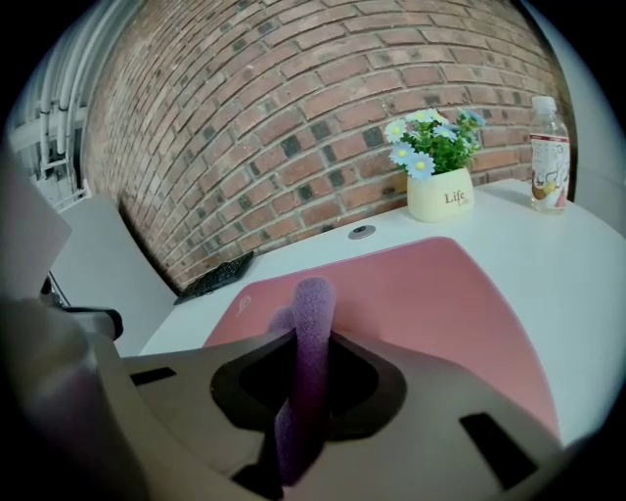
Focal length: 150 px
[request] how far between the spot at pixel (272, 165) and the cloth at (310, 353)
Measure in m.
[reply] Approximately 0.394 m
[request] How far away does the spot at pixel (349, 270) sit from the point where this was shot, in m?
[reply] Approximately 0.212 m
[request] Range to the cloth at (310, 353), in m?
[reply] Approximately 0.066 m
